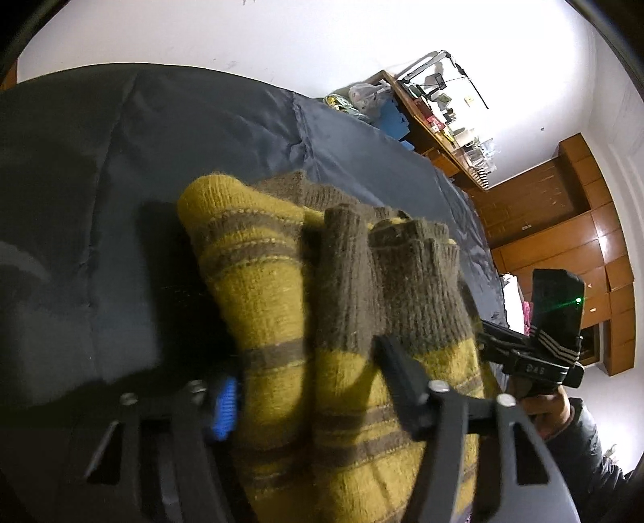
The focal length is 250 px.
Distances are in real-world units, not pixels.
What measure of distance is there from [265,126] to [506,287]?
1772 millimetres

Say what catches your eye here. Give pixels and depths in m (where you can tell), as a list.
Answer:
- folded yellow sweater (274, 306): 0.093 m
- wooden wardrobe (563, 225)
- cluttered wooden shelf (443, 116)
- dark cloth (80, 202)

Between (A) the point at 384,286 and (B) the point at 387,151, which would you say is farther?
(B) the point at 387,151

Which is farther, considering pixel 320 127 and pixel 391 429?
pixel 320 127

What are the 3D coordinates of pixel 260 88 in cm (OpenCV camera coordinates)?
(-5.2, -16.9, 17.7)

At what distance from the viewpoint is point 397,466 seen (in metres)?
0.083

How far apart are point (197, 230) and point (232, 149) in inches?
3.49

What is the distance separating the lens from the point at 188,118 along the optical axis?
0.134m

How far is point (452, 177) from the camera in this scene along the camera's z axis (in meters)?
1.935

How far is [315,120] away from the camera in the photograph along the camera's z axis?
0.209 metres

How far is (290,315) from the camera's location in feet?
0.312

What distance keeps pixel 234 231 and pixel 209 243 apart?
0.013m

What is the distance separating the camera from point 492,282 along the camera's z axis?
1.693 ft

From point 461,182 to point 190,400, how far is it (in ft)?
8.103

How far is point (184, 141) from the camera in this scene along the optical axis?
0.424ft

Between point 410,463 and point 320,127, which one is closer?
point 410,463

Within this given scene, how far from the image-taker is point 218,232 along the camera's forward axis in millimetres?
91

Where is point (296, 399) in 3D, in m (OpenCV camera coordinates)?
(-0.008, 0.049, 0.086)
